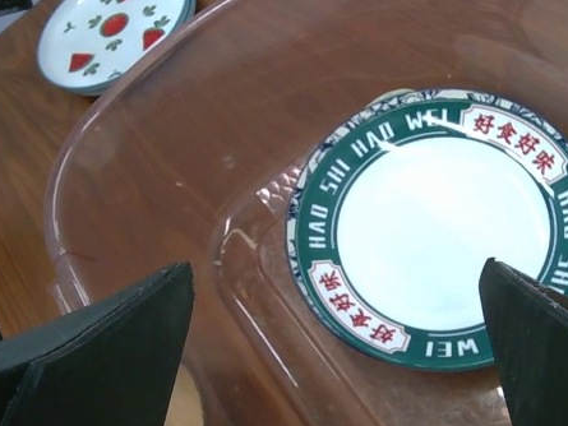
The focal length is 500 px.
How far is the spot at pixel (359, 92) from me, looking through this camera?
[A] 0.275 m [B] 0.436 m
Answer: [B] 0.436 m
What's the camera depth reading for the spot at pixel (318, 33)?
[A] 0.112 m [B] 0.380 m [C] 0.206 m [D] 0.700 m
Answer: [B] 0.380 m
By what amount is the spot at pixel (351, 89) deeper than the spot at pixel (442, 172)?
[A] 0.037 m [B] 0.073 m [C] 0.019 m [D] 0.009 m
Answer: [B] 0.073 m
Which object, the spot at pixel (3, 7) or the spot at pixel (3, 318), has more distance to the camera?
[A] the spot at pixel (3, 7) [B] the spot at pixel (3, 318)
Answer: [B] the spot at pixel (3, 318)
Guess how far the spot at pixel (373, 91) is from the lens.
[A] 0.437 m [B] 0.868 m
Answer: [A] 0.437 m
